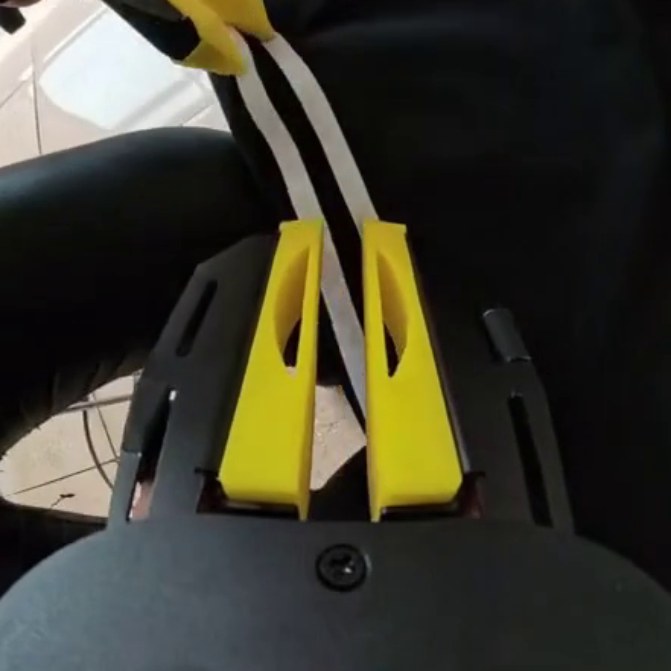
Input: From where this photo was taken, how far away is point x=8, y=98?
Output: about 111.9 cm
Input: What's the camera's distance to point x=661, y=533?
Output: about 16.9 cm
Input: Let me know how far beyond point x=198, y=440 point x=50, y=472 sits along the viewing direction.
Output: about 91.5 cm
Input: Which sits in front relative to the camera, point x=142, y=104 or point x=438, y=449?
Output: point x=438, y=449
